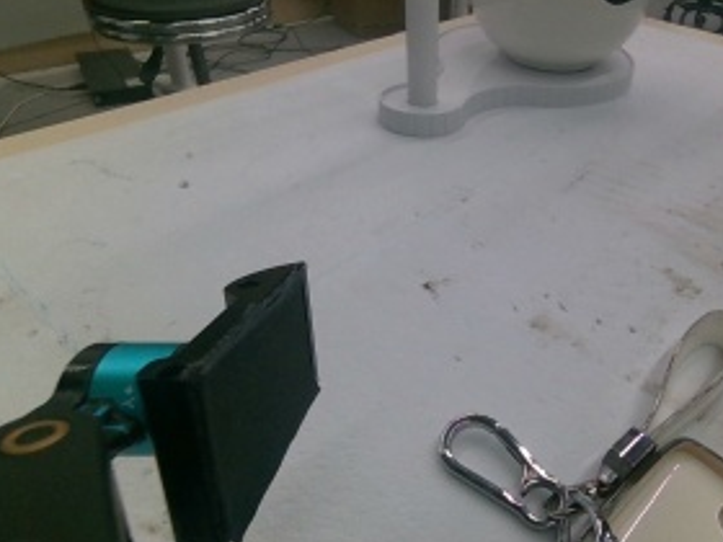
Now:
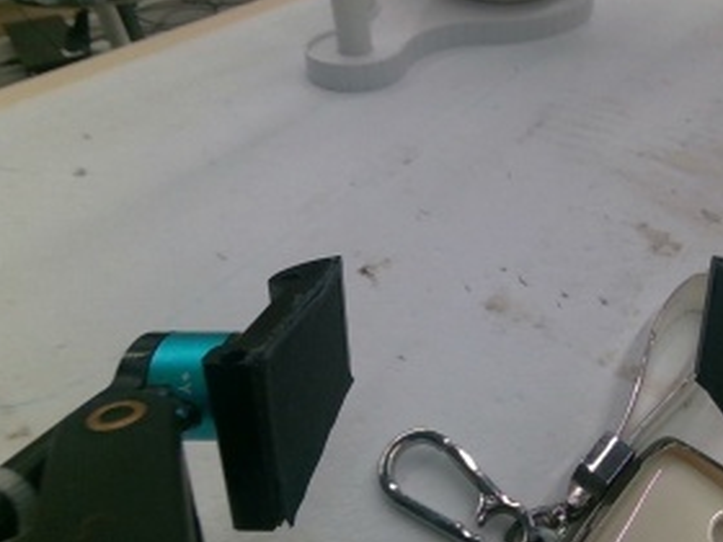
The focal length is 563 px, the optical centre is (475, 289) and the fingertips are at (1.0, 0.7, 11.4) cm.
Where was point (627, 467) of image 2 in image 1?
[649, 456]
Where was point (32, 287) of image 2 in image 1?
[147, 274]
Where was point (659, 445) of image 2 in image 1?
[677, 442]
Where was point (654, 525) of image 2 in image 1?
[671, 507]
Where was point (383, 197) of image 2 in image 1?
[443, 227]
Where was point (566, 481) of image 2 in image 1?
[597, 465]
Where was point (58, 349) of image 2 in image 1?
[170, 325]
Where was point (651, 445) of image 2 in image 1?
[671, 442]
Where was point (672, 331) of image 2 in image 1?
[690, 359]
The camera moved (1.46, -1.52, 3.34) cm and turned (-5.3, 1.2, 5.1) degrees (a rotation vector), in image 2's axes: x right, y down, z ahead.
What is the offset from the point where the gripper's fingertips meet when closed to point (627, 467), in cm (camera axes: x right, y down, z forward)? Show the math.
Same point in image 1: (649, 456)
Lens distortion: small
With the camera's turn undone = (649, 456) rotated by (5.3, -1.2, -5.1) degrees = (644, 385)
Disparity in y = 385 - 467 = -82 px
Pixels from centre = 385 - 289 = 96 px
Depth = (focal length * move down - pixels from centre * move ahead) / disparity = (563 * (-1.52) - 96 * 3.34) / (-82) = (-855.76 - 320.64) / (-82) = -1176.4 / (-82) = 14.3 cm
Right of the camera = (x - centre x) * depth / focal length = (627 - 475) * 14.3 / 563 = 3.9 cm
Down from the camera = (y - centre y) * depth / focal length = (467 - 289) * 14.3 / 563 = 4.5 cm
From the fingertips = (right, down, depth) - fingertips = (3.9, 4.5, 14.3) - (1.0, 0.7, 11.4) = (2.9, 3.8, 2.9) cm
Is that point where the fingertips would close? no
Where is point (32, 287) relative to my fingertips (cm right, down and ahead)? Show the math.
Same point in image 1: (147, 274)
Lens distortion: small
With the camera's turn undone = (147, 274) rotated by (5.3, -1.2, -5.1) degrees = (127, 252)
Disparity in x = 127 - 32 = 95 px
Pixels from centre = 127 - 475 = -348 px
Depth = (focal length * move right - pixels from centre * move ahead) / disparity = (563 * 1.46 - (-348) * 3.34) / 95 = (821.98 - (-1162.32)) / 95 = 1984.3 / 95 = 20.9 cm
Right of the camera ~ -16.7 cm
Down from the camera ~ -0.1 cm
From the fingertips = (right, down, depth) - fingertips = (-16.7, -0.1, 20.9) - (1.0, 0.7, 11.4) = (-17.7, -0.8, 9.5) cm
Is that point where the fingertips would close? no
